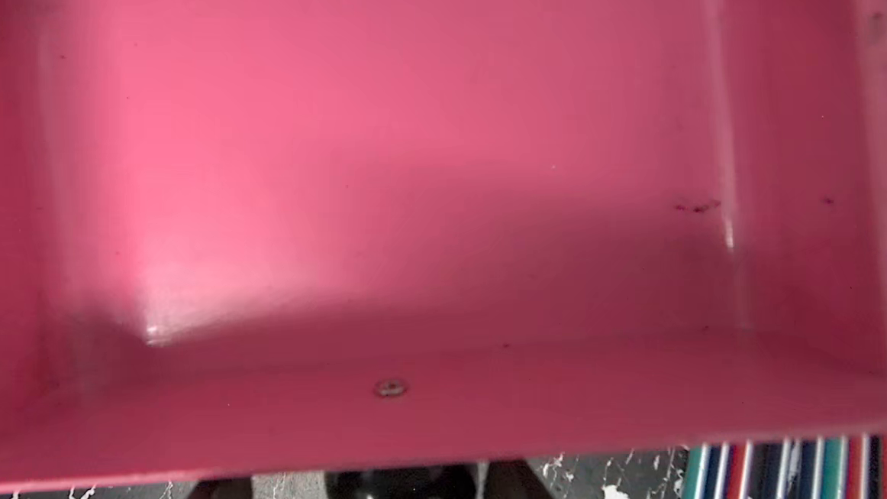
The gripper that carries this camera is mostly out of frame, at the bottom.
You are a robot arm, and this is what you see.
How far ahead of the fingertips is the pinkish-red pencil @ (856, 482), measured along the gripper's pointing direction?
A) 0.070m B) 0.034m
A)
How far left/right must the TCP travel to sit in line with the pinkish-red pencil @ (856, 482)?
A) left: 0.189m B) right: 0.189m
B)
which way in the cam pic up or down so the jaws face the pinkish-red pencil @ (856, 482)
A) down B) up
A)
